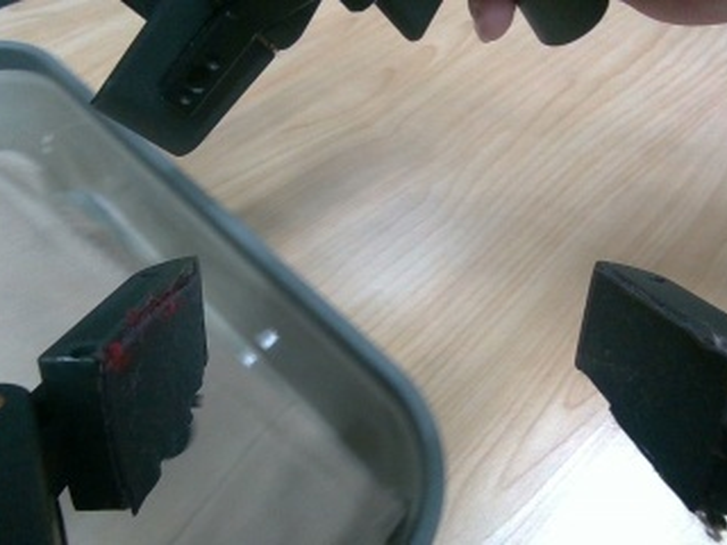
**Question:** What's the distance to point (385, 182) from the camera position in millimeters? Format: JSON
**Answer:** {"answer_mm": 297}

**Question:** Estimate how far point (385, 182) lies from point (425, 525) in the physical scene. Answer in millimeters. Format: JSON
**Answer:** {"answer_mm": 212}

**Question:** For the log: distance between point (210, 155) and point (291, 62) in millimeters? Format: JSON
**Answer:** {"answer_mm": 103}

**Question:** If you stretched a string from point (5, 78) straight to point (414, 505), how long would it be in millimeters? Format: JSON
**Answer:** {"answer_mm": 246}

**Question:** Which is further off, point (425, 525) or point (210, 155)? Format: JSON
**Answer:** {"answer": "point (210, 155)"}

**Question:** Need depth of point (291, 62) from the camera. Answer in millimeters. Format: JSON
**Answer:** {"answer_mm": 352}

